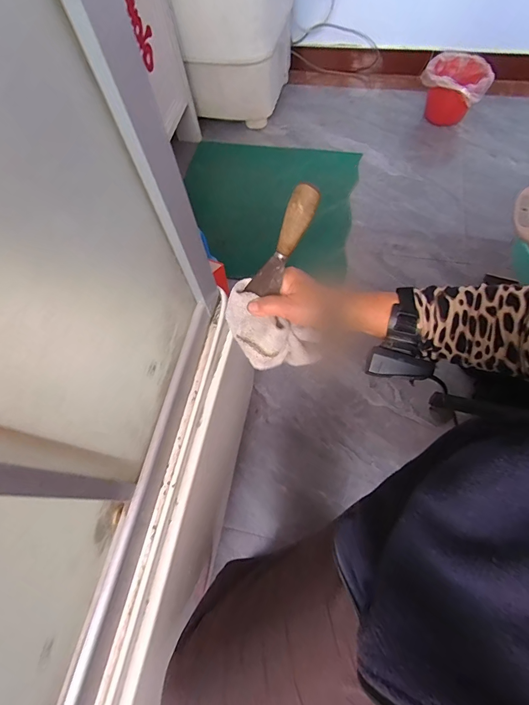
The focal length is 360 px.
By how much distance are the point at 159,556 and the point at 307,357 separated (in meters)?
0.29

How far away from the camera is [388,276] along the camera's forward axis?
3.294 feet

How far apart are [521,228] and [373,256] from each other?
411 millimetres

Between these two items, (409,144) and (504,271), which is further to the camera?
(409,144)

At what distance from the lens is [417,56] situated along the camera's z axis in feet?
4.22

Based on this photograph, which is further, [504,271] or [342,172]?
[342,172]

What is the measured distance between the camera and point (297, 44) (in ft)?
4.49

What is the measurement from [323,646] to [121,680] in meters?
0.21

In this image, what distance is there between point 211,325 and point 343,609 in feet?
1.14

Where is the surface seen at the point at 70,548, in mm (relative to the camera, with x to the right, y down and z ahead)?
(-184, 184, 363)

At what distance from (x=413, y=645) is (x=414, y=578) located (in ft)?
0.12

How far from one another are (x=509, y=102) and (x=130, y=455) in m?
1.80

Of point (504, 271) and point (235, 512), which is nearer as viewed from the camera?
point (235, 512)

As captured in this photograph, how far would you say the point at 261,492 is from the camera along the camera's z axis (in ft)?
2.79

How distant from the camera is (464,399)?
2.685 ft

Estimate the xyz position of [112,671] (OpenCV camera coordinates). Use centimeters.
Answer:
(-14.7, 30.6, 37.8)

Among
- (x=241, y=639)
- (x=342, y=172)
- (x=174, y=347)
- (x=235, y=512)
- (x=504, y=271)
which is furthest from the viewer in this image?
(x=342, y=172)

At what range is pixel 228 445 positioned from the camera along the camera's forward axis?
88.3 centimetres

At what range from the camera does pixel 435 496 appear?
0.25 m

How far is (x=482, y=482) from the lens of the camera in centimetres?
20.8

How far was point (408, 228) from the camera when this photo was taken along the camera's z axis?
1114 mm

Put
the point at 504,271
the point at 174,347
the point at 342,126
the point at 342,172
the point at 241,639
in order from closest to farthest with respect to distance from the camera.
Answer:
the point at 241,639, the point at 174,347, the point at 504,271, the point at 342,172, the point at 342,126

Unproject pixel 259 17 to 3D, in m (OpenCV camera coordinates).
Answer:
(-0.015, -1.033, 1.047)
